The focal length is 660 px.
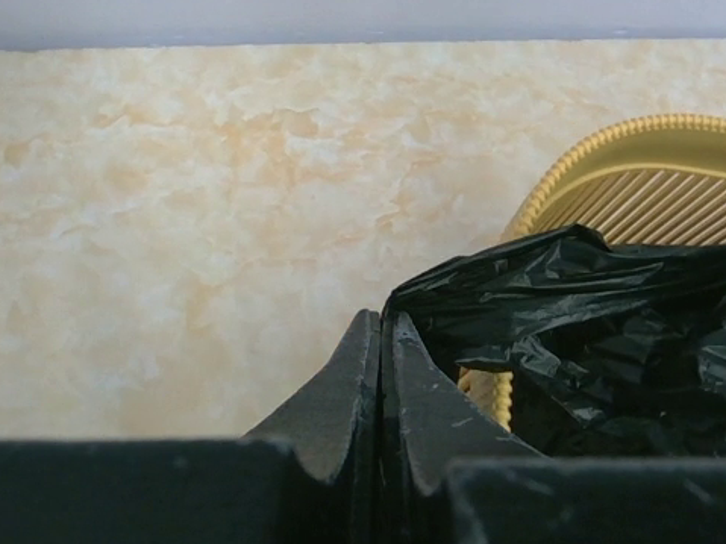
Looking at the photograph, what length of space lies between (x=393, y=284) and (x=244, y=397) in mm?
132

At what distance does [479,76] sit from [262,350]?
1.041ft

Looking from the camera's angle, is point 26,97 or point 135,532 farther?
point 26,97

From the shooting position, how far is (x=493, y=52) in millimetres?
595

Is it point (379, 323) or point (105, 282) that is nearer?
point (379, 323)

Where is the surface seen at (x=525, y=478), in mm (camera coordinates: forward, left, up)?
(34, -8, -11)

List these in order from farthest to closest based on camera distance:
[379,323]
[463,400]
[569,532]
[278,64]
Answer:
[278,64]
[379,323]
[463,400]
[569,532]

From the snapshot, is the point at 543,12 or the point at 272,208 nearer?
the point at 272,208

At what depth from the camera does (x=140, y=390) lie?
0.410 meters

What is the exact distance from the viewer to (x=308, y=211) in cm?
48.6

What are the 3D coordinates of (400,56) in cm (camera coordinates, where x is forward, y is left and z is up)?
(56.7, -3.3, 18.9)

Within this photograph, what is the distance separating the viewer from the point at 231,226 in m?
0.467

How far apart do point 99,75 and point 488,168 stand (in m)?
0.314

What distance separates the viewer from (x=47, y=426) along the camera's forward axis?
39.1cm

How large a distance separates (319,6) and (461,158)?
0.170m

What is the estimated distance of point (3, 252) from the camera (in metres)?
0.425

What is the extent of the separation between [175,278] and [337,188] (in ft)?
0.452

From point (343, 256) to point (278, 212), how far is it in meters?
0.057

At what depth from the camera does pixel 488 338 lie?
14.5cm

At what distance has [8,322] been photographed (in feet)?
1.343

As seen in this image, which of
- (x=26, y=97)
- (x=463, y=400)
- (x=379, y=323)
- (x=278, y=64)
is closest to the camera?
(x=463, y=400)

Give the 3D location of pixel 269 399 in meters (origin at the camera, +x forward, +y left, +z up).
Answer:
(0.426, 0.060, -0.081)

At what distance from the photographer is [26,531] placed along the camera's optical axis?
0.107 ft
